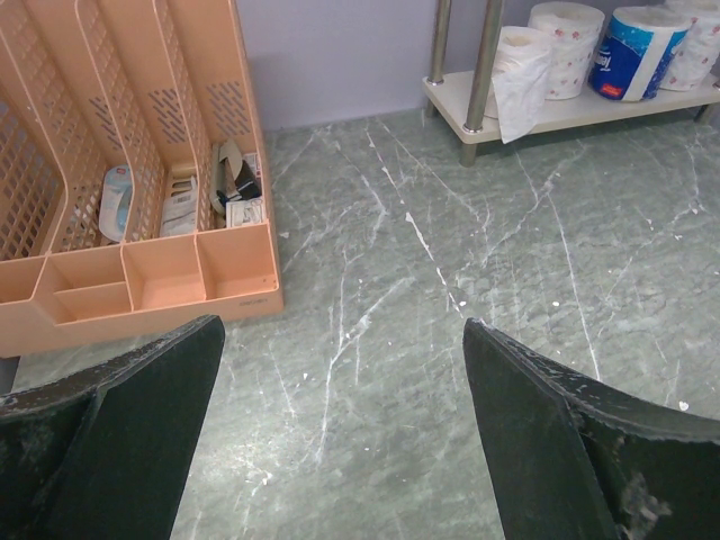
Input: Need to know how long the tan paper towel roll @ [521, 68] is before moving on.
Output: 16.6cm
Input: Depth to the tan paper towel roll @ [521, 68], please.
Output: 60.8cm
